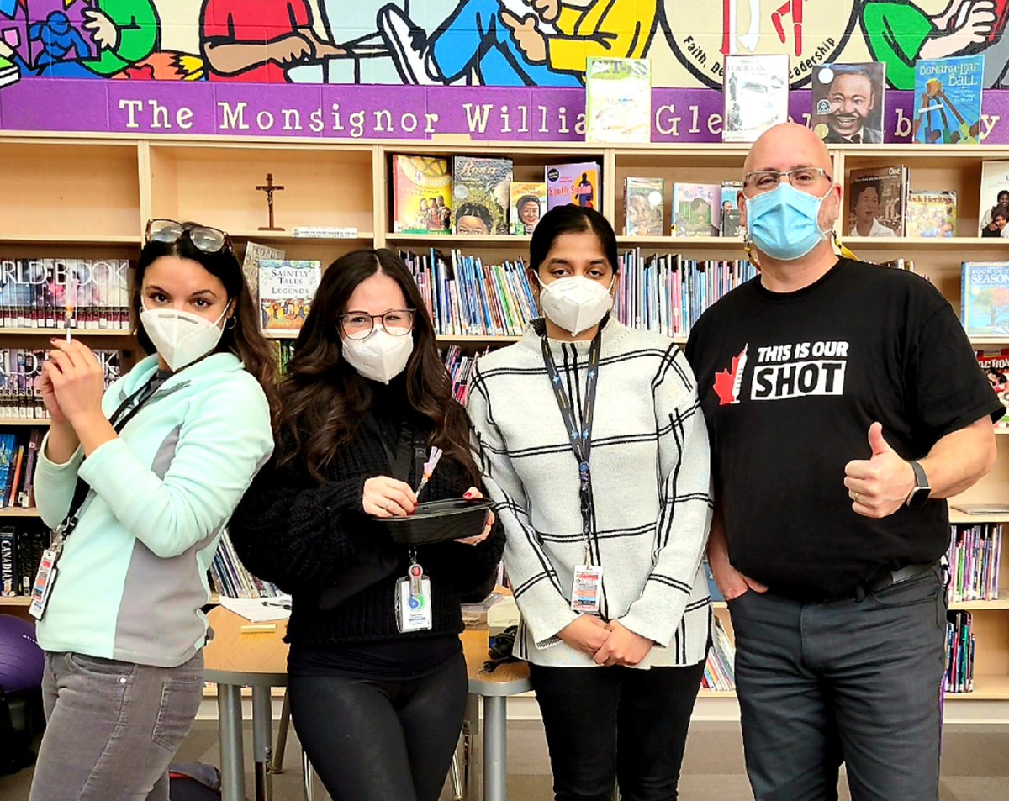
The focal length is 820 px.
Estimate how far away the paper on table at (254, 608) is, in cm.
235.7
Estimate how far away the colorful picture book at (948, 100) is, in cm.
336.9
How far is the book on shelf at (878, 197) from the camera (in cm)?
344.7
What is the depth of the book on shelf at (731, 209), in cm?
341.6
